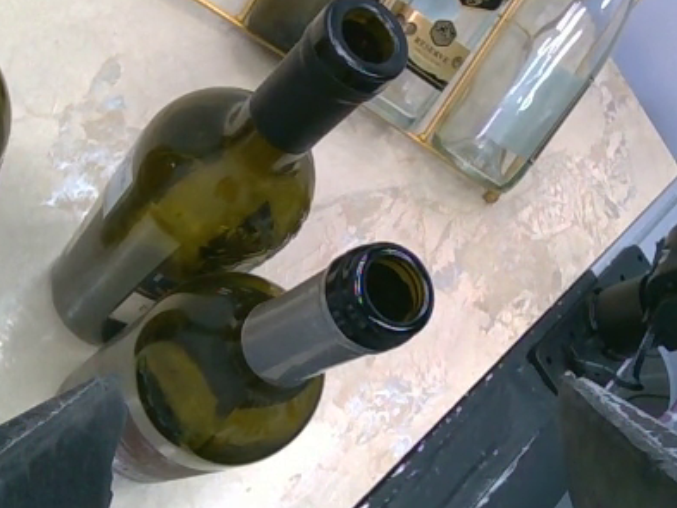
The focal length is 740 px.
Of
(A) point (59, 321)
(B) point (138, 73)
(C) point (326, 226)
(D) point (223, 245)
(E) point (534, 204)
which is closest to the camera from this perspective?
(D) point (223, 245)

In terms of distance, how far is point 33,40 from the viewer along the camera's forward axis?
1.580 feet

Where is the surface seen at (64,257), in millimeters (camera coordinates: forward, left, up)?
(410, 148, -2)

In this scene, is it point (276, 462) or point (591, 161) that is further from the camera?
point (591, 161)

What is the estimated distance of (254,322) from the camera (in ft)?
0.781

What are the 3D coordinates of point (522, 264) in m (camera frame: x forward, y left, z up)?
(0.643, -0.163, -0.009)

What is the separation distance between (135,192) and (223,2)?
0.316m

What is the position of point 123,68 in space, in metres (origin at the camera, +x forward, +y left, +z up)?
(0.507, 0.144, 0.125)

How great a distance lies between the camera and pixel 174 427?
261mm

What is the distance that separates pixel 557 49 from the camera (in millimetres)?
554

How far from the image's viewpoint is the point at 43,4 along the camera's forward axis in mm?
492

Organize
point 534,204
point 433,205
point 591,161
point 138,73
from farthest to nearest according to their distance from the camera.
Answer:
point 591,161, point 534,204, point 433,205, point 138,73

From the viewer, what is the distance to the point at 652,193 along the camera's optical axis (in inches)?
30.65

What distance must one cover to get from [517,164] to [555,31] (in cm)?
10.3

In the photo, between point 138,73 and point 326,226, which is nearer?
point 138,73

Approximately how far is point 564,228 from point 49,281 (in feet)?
1.499

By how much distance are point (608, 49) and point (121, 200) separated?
0.413 metres

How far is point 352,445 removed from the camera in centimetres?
50.5

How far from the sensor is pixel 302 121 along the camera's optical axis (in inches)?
9.50

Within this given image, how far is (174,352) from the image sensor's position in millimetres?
261

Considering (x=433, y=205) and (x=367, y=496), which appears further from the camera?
(x=433, y=205)

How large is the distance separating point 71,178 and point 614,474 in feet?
1.370

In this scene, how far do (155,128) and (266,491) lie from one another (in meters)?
0.263
